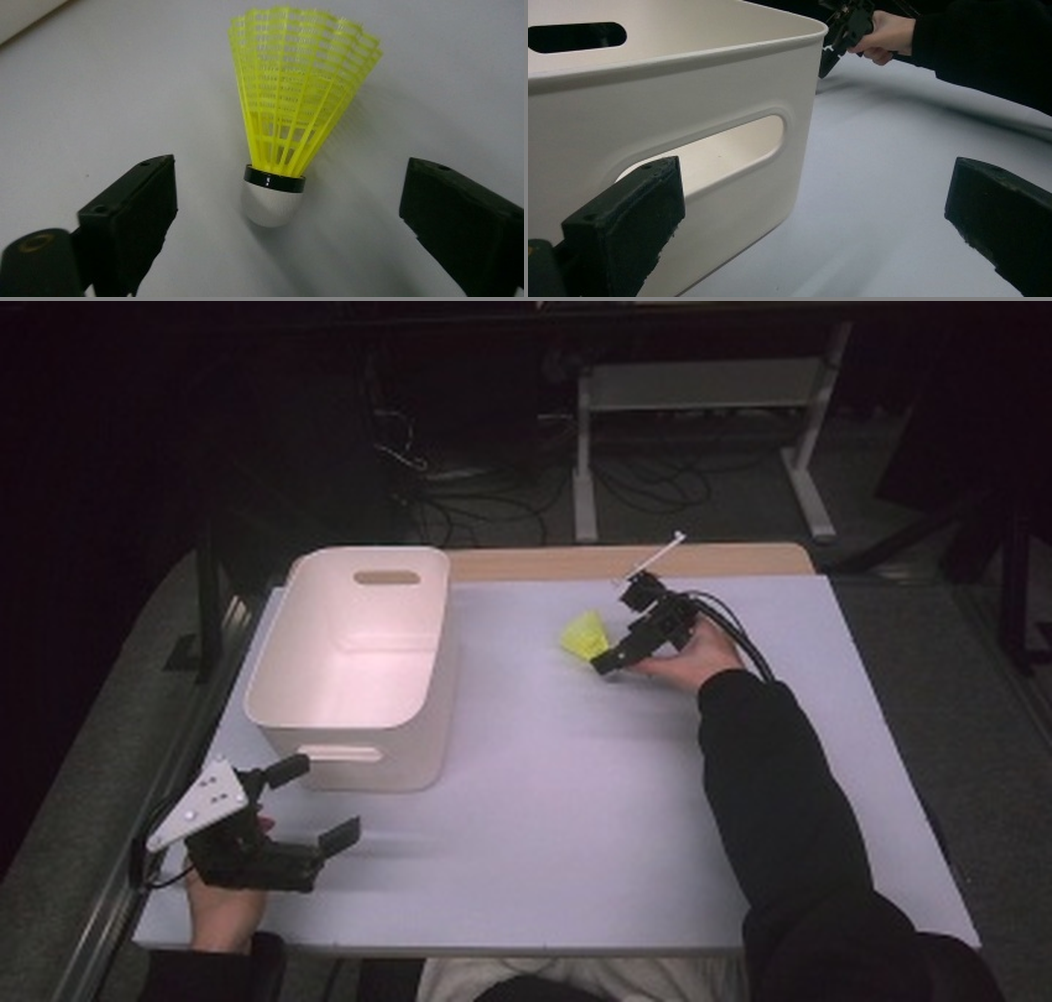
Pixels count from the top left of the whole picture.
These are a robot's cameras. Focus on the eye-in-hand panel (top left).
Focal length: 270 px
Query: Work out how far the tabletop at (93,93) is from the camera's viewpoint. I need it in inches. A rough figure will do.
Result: Approx. 7 in.
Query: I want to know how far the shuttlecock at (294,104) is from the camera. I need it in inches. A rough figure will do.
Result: Approx. 4 in.
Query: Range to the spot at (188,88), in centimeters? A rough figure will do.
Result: Approx. 16 cm.
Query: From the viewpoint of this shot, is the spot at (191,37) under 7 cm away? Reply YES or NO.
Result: NO.
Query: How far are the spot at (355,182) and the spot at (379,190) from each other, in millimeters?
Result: Approx. 11 mm.
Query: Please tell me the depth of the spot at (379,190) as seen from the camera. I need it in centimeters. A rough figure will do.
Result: Approx. 13 cm.
